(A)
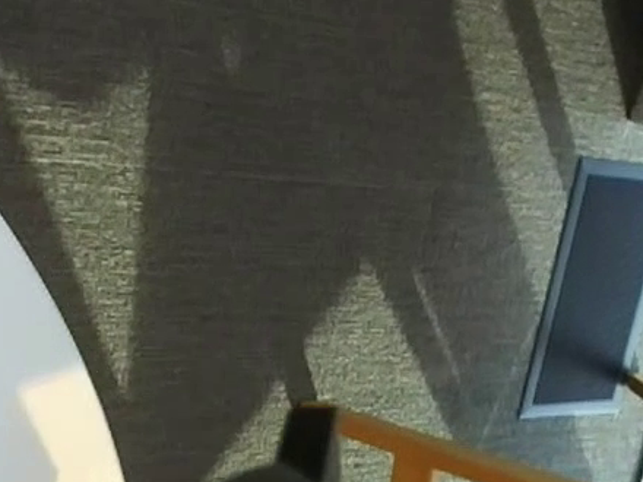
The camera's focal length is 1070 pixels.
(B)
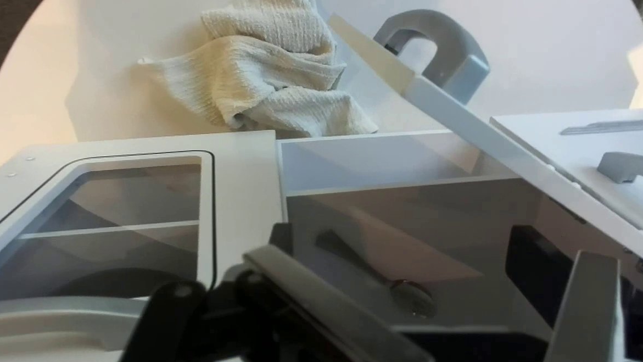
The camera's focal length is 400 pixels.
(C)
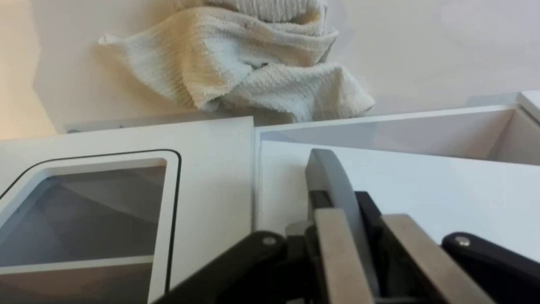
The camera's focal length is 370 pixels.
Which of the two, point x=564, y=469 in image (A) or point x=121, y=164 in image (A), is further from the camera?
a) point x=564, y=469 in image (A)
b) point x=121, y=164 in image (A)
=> a
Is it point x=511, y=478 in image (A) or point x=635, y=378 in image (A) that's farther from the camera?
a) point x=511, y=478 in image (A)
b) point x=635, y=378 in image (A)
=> b
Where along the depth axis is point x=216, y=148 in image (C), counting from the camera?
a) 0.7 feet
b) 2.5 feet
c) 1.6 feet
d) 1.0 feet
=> d
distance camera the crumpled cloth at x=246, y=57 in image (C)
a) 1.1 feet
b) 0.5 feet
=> a
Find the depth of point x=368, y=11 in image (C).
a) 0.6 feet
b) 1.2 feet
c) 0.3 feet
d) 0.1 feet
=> b
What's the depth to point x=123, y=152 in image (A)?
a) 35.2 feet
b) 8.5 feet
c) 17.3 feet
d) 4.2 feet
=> d
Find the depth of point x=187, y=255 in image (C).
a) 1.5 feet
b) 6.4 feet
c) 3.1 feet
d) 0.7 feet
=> d
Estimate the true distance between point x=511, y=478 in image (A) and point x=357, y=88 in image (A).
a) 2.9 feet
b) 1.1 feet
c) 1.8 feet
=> c
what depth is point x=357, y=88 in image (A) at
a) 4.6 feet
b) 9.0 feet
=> a
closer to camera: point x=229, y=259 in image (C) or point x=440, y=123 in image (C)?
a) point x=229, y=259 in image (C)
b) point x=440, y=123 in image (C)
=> a
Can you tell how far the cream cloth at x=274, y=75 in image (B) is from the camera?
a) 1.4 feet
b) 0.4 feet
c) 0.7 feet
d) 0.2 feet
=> a
